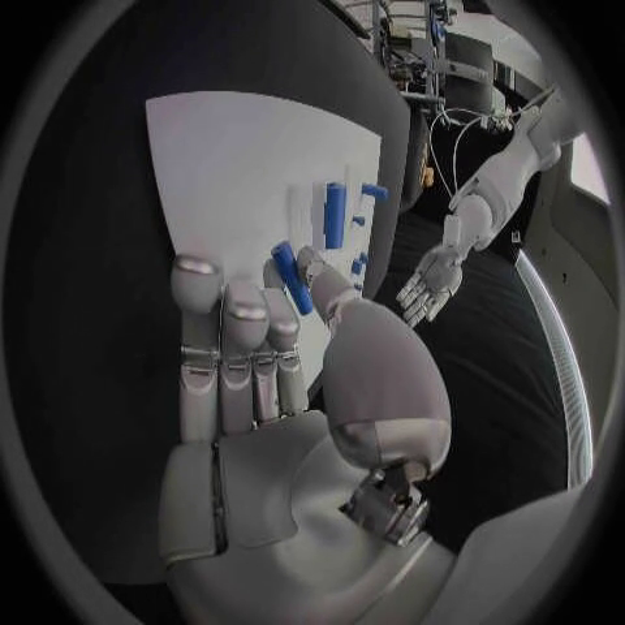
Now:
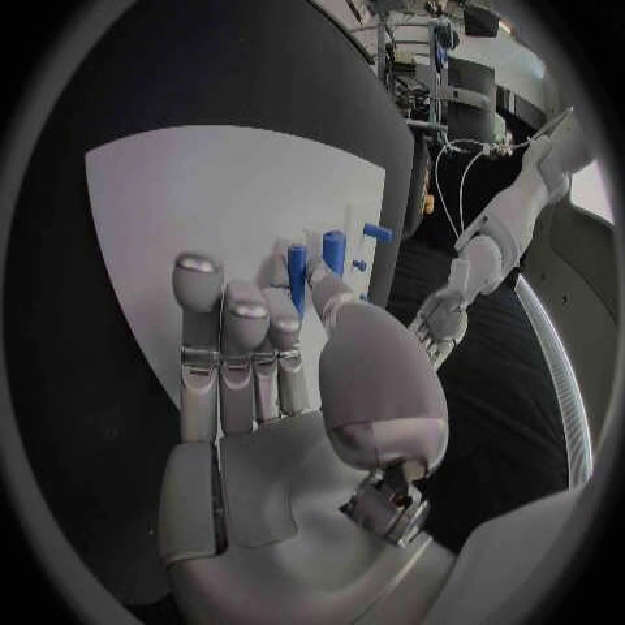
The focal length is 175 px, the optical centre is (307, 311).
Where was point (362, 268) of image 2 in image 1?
[362, 224]
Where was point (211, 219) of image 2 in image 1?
[238, 164]
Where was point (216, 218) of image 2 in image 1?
[242, 163]
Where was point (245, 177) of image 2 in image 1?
[263, 134]
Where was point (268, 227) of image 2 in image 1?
[281, 175]
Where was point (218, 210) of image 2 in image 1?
[243, 157]
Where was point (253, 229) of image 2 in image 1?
[269, 176]
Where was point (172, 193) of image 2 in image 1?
[209, 140]
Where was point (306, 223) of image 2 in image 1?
[311, 176]
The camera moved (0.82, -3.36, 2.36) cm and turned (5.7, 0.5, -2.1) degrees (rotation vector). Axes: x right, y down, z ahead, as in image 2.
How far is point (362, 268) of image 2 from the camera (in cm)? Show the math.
Match in image 1: (362, 224)
Lens distortion: too large to triangulate
Depth by eye ≈ 23.3 cm
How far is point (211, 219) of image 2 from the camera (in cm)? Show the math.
Match in image 1: (238, 164)
Lens distortion: too large to triangulate
Depth by eye ≈ 8.8 cm
